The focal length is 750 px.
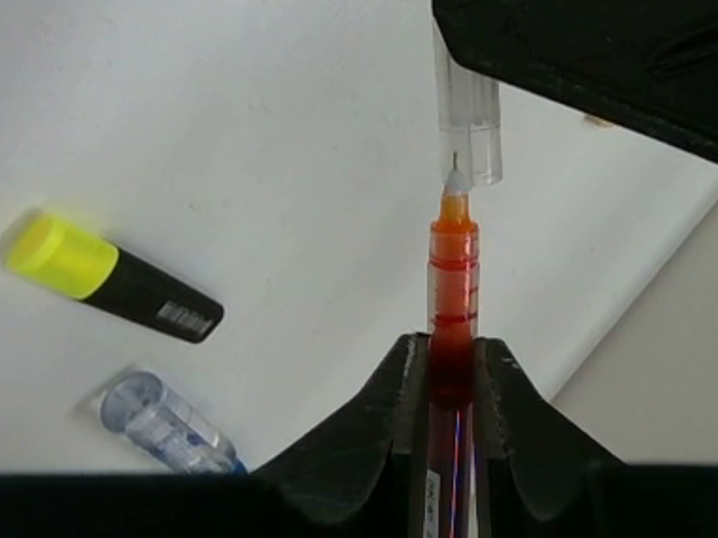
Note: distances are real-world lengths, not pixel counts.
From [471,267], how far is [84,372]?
0.265m

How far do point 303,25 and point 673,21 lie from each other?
0.762 ft

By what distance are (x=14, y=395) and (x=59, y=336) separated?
1.28 inches

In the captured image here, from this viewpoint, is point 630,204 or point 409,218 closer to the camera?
point 409,218

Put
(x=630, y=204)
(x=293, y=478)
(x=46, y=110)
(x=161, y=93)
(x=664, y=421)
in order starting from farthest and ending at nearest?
(x=664, y=421) > (x=630, y=204) > (x=161, y=93) > (x=46, y=110) > (x=293, y=478)

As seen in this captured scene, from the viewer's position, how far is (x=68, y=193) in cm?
30.2

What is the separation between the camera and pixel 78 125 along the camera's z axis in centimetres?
28.9

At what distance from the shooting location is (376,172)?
394 mm

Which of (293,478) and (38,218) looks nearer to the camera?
(293,478)

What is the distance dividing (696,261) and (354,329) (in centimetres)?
39.5

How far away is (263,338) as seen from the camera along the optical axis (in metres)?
0.416

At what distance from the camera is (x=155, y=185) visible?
322mm

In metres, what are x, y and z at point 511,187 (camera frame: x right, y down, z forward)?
(0.099, -0.052, 0.473)

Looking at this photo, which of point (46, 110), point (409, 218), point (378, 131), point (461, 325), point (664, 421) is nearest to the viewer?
point (461, 325)

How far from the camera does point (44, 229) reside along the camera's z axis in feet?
0.965

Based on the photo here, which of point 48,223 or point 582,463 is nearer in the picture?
point 582,463

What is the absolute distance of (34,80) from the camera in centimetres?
27.0

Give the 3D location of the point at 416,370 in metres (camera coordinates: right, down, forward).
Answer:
(0.010, 0.017, 0.123)

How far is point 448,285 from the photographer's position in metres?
0.138

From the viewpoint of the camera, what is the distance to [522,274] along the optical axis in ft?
1.785

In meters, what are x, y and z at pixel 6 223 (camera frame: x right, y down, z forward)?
(-0.131, -0.017, 0.295)

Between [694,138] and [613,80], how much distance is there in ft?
0.052

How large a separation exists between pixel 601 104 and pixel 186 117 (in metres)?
0.227
